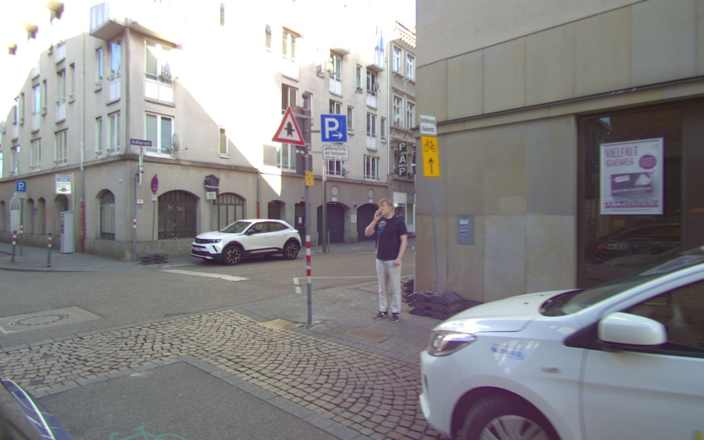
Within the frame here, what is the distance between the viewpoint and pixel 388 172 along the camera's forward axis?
26.2 meters

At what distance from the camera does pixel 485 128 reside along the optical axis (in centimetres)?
588

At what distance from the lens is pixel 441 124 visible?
6.31 metres

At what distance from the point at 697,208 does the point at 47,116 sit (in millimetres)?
23755

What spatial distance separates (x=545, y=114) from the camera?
533cm

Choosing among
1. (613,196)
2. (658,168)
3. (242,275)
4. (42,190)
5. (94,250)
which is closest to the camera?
(658,168)

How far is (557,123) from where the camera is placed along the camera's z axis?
5237 millimetres

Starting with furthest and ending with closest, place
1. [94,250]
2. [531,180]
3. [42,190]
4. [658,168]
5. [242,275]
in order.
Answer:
[42,190] → [94,250] → [242,275] → [531,180] → [658,168]

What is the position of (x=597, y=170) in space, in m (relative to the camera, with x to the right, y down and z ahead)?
(3.08, -0.61, 4.99)

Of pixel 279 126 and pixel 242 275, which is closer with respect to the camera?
pixel 279 126

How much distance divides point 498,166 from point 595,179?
1.23m

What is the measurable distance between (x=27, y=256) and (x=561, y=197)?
19155 millimetres

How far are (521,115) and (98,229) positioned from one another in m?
16.1

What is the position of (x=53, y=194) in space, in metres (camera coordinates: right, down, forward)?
(-13.60, -1.13, 18.25)

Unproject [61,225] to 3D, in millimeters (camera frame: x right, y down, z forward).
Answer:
(-13421, 256, 18477)

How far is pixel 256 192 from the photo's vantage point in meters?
18.1

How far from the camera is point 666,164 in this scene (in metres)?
4.56

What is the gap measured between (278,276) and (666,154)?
28.5 ft

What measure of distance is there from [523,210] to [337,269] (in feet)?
25.5

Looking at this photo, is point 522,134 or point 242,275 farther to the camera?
point 242,275

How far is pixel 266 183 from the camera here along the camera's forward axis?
61.1 ft

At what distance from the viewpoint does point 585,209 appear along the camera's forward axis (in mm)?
5153

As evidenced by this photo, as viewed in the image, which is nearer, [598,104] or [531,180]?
[598,104]
